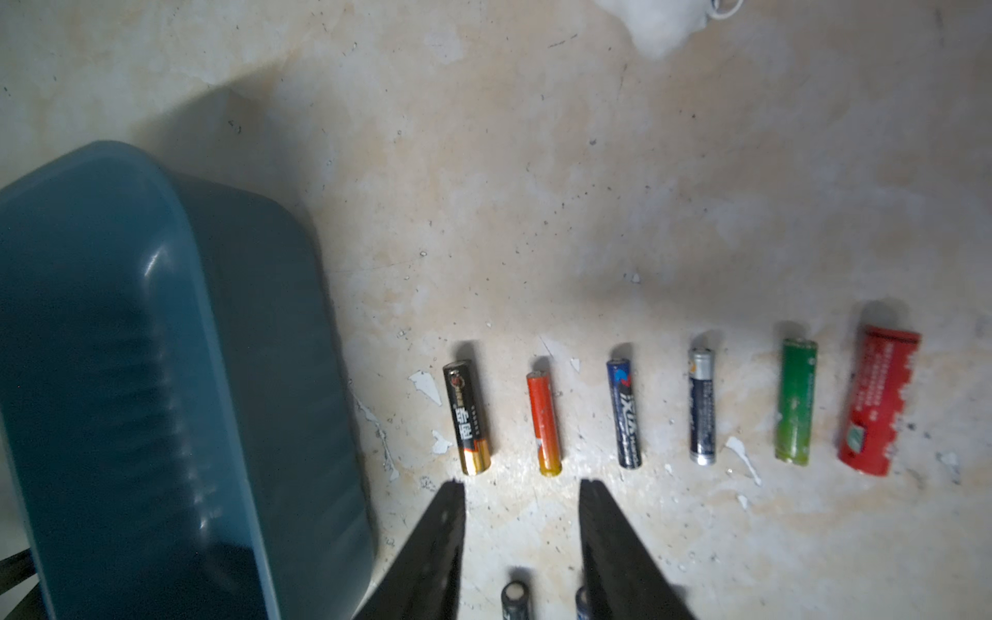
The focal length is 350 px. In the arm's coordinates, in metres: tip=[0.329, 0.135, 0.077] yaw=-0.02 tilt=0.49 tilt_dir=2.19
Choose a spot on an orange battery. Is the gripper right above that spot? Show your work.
Orange battery: at (539, 382)
Spot straight below the gripper: (562, 412)
Error right in the picture: about -0.009 m
Error up in the picture: about 0.015 m
Picture right, in the arm's axes = (cos(yaw), sin(yaw)) = (cos(-0.02), sin(-0.02)) = (1.000, -0.020)
Picture up, in the arm's axes = (-sin(yaw), cos(yaw)) = (0.020, 1.000)
Move = error right * picture right + error up * picture up = -0.009 * (1.000, -0.020) + 0.015 * (0.020, 1.000) = (-0.009, 0.015) m
Target = tip + move = (0.329, 0.135) + (-0.009, 0.015) = (0.320, 0.150) m
Length of the move = sqrt((-0.009)^2 + 0.015^2) = 0.017 m
Lined up (within 0.02 m)? 0.017 < 0.02, so yes
